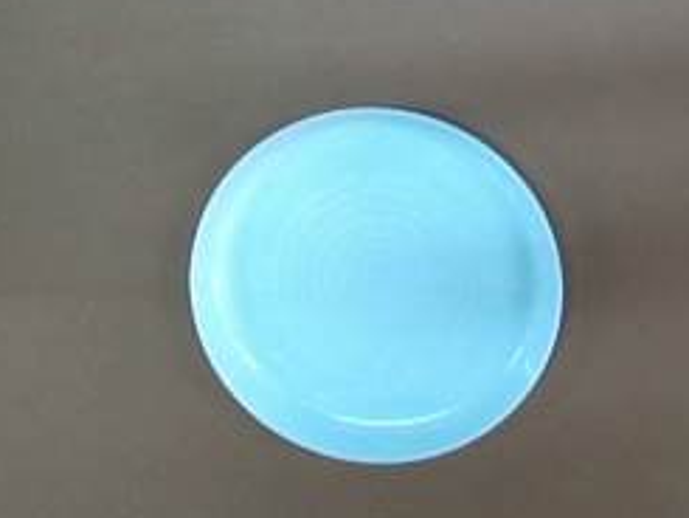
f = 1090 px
check: width of the plate < 13 cm? Format: JSON
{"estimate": false}
What is the distance between the camera and the plate in centimeters? Format: JSON
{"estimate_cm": 55.7}
